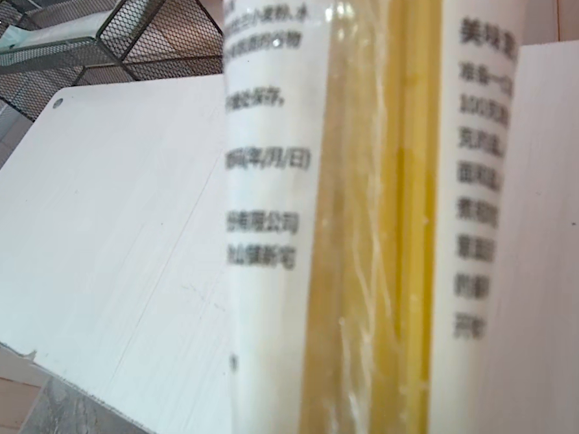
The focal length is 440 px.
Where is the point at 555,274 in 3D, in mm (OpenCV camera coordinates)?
(91, 19, 142)

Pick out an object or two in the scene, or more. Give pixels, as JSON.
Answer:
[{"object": "bag", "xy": [382, 199]}]

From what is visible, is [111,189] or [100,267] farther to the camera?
[111,189]

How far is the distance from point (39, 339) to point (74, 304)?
27mm

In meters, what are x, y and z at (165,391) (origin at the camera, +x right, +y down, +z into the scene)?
(-0.055, 0.073, 0.210)

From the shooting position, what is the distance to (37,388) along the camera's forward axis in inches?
34.23

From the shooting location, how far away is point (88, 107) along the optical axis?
0.392 m

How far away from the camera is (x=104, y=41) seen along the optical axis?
375 mm

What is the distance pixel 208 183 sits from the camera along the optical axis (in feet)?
0.856

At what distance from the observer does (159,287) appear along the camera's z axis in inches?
9.55

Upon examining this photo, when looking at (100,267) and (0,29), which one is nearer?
(100,267)

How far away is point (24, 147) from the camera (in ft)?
1.369

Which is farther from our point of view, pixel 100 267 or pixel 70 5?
pixel 70 5

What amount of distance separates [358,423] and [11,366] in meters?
0.933

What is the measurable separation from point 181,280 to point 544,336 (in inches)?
6.70

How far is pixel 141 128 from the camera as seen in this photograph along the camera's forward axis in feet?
1.081

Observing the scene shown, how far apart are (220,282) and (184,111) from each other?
0.141 metres

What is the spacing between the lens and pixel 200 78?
12.58 inches
